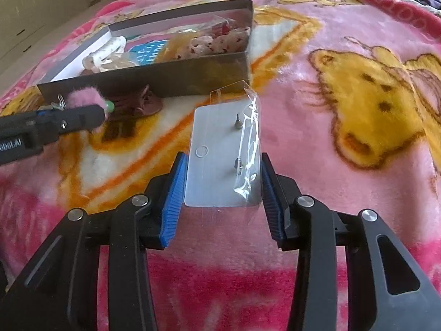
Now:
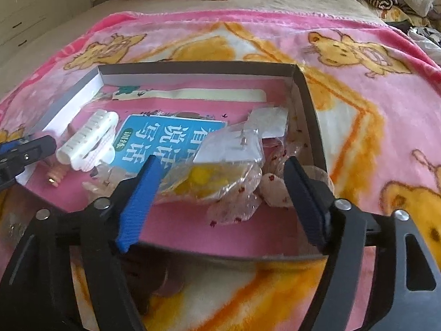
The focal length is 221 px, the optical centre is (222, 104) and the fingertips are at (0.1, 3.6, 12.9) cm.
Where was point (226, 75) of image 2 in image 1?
[201, 14]
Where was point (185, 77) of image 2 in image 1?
[172, 21]
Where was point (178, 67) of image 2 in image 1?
[167, 14]
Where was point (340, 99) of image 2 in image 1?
[287, 18]
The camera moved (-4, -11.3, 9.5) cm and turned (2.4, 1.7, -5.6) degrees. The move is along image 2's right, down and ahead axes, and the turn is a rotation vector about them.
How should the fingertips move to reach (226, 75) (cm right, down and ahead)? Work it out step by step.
Same point in image 1: (201, 14)
Lens distortion: too large to triangulate
Depth ≈ 28.6 cm
Right of the camera = (x − centre x) × depth / focal length = (226 − 222) × 28.6 / 221 = 0.5 cm
Down from the camera = (y − centre y) × depth / focal length = (75 − 104) × 28.6 / 221 = -3.8 cm
Offset = (right, down, depth) − fingertips = (0.5, -3.8, 28.6) − (0.1, 3.6, 12.9) = (0.4, -7.4, 15.7) cm
Between the fingers? no
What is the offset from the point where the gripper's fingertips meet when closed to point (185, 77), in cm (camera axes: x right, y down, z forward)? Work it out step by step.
Same point in image 1: (172, 21)
Lens distortion: too large to triangulate
Depth ≈ 29.5 cm
Right of the camera = (x − centre x) × depth / focal length = (185 − 222) × 29.5 / 221 = -4.9 cm
Down from the camera = (y − centre y) × depth / focal length = (77 − 104) × 29.5 / 221 = -3.6 cm
Offset = (right, down, depth) − fingertips = (-4.9, -3.6, 29.5) − (0.1, 3.6, 12.9) = (-5.0, -7.2, 16.6) cm
Between the fingers? no
